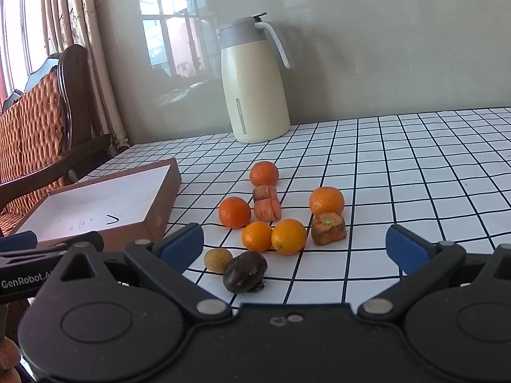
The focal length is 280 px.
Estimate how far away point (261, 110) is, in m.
0.585
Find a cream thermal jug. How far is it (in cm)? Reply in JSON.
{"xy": [253, 86], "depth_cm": 56.6}
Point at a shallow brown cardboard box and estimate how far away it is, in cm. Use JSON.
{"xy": [152, 227], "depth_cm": 29.6}
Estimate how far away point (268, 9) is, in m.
0.618
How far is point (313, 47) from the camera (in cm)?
63.3
